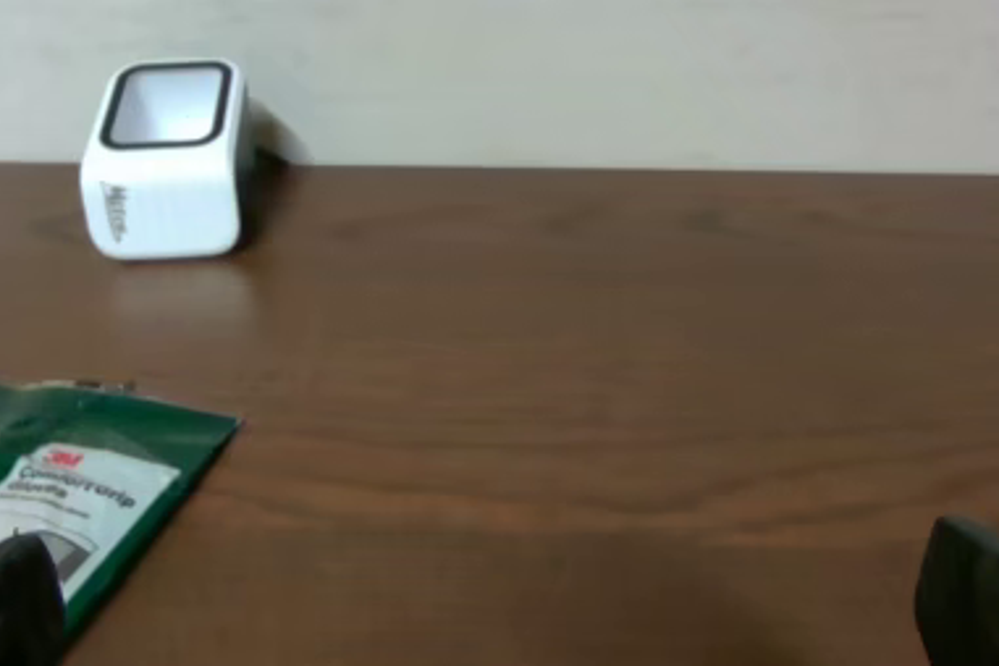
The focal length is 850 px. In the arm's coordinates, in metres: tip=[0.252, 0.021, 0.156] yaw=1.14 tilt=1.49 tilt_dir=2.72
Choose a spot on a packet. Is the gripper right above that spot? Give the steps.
Packet: pixel (66, 462)
Going straight down, the gripper lands: below the picture
Gap right in the picture ≈ -0.167 m
Gap up in the picture ≈ 0.188 m
Picture right, in the arm's axes = (cos(yaw), sin(yaw)) = (cos(1.14), sin(1.14)) = (0.418, 0.909)
Picture up, in the arm's axes = (-sin(yaw), cos(yaw)) = (-0.909, 0.418)
Move = gap right × picture right + gap up × picture up = -0.167 × (0.418, 0.909) + 0.188 × (-0.909, 0.418) = (-0.241, -0.073) m
Goal = tip + move = (0.252, 0.021) + (-0.241, -0.073) = (0.011, -0.052) m
Distance to move = √((-0.241)² + (-0.073)²) = 0.252 m
Lined up (within 0.02 m)? 0.252 ≥ 0.02, so no
